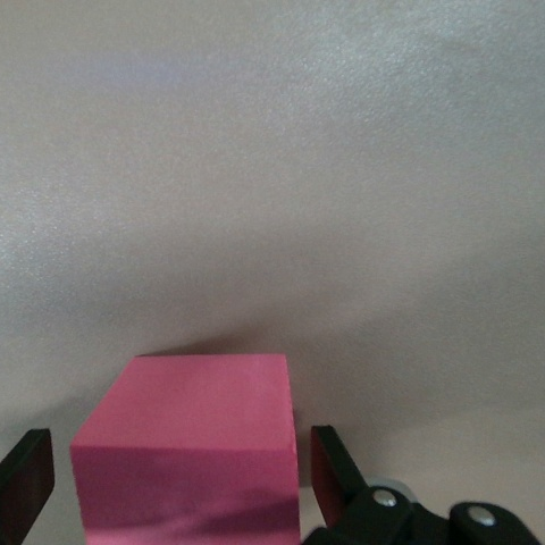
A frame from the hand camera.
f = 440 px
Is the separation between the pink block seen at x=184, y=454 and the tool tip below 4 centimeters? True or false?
false
